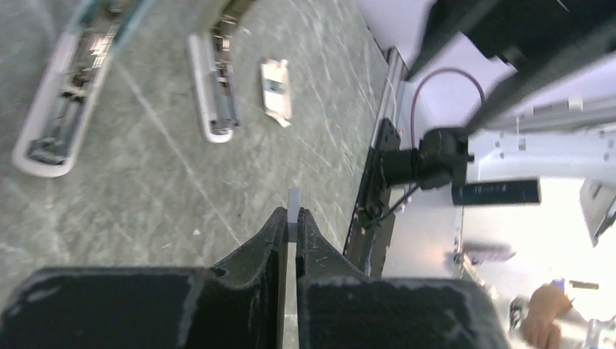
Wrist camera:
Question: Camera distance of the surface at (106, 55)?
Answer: approximately 21.3 cm

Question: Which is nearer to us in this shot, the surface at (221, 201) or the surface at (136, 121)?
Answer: the surface at (136, 121)

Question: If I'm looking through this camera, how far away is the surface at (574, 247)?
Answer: approximately 181.7 cm

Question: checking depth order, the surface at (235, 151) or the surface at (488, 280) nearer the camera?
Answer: the surface at (235, 151)

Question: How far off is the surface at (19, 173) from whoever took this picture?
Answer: approximately 19.5 cm

